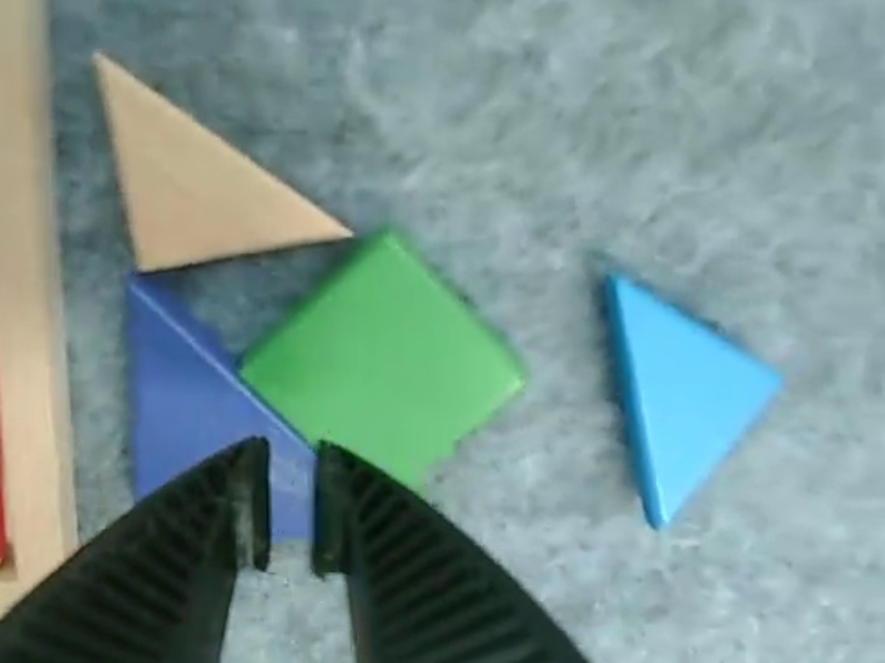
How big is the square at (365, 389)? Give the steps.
Actual span ≈ 3.5 cm
Opposite edges: (312, 443), (457, 298)
Span in pixels = √((457 − 312)² + (443 − 298)²) = 205 px
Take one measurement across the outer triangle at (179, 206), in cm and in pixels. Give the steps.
Actual span ≈ 2.4 cm
Opposite edges: (138, 265), (225, 142)
Span in pixels = √((225 − 138)² + (265 − 142)²) = 151 px
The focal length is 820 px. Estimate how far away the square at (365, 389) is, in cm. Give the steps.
Depth = focal length × actual span ÷ span in pixels = 820 × 3.5 ÷ 205 = 14.0 cm
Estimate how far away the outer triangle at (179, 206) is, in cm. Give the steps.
Depth = focal length × actual span ÷ span in pixels = 820 × 2.4 ÷ 151 = 13.0 cm
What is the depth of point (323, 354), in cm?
13.5
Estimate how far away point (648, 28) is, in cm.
13.0
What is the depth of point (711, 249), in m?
0.140
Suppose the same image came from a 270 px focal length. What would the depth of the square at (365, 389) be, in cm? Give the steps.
Depth = focal length × actual span ÷ span in pixels = 270 × 3.5 ÷ 205 = 4.6 cm
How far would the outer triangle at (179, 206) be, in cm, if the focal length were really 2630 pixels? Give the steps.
Depth = focal length × actual span ÷ span in pixels = 2630 × 2.4 ÷ 151 = 41.8 cm
